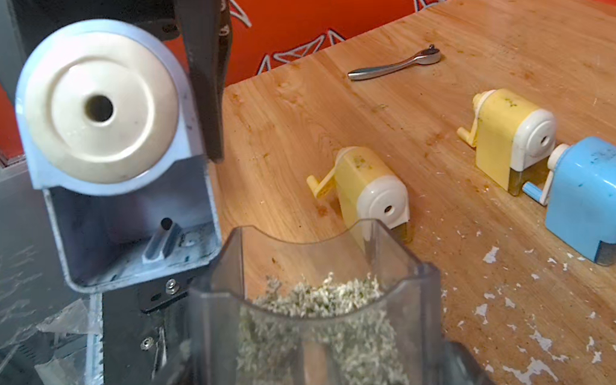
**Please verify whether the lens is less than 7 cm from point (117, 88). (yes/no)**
No.

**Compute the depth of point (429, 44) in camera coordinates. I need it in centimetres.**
66.7 cm from the camera.

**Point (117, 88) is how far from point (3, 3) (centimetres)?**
About 6.1 cm.

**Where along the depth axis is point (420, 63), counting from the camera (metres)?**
It's about 0.626 m away.

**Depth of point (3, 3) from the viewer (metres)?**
Roughly 0.143 m from the viewpoint.

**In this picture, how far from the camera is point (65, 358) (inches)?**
Depth: 15.8 in.

